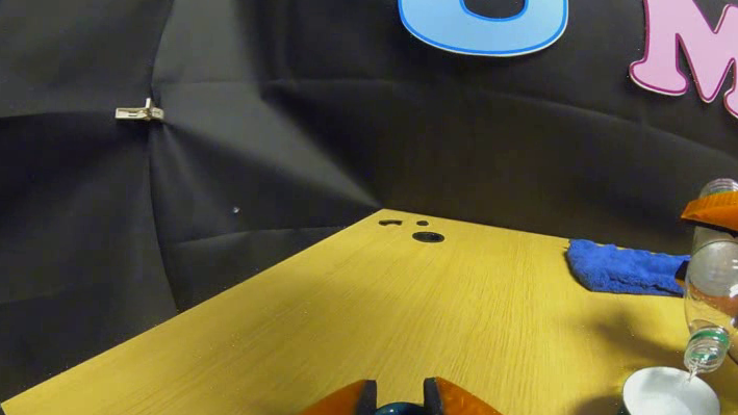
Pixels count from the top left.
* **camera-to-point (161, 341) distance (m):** 0.242
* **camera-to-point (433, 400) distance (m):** 0.109
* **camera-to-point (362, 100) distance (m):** 0.639
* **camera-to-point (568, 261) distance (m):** 0.494
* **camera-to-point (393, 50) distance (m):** 0.567
